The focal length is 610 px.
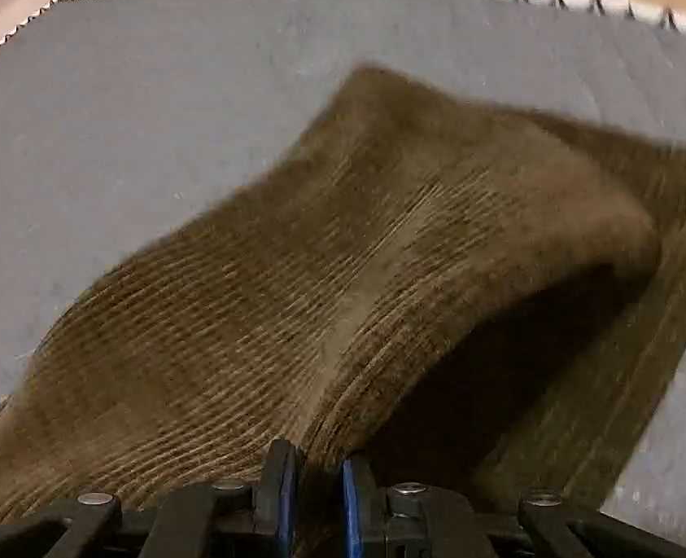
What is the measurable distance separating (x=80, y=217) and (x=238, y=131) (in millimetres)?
155

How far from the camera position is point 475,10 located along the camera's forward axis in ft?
1.52

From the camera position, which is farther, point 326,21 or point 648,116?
point 326,21

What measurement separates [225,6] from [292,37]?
0.636ft

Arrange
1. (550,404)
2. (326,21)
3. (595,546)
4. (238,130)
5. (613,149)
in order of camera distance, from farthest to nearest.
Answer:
(326,21) > (238,130) > (613,149) > (550,404) > (595,546)

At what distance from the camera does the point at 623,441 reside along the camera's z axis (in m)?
0.20

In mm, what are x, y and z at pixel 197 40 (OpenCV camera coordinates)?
(-163, -273, 641)

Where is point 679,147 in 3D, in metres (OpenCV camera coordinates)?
(0.177, -0.072, 0.281)

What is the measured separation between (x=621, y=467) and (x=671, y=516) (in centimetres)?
2.8

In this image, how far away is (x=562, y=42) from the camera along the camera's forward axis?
0.39 meters

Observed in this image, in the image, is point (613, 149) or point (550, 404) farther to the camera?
point (613, 149)

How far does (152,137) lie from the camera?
1.708ft

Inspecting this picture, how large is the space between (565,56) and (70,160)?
1.535 feet

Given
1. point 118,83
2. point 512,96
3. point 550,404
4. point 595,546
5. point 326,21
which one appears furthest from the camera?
point 118,83

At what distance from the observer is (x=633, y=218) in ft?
0.64

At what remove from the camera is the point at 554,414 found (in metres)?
0.19

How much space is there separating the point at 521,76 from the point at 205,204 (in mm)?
234

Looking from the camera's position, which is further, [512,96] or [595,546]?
[512,96]

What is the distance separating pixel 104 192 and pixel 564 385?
0.42m

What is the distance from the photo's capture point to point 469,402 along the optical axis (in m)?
0.20

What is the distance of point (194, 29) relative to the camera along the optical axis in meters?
0.67

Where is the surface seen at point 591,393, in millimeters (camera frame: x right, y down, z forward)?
(88, 39, 199)

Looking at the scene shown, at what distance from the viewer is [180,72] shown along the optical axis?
597mm
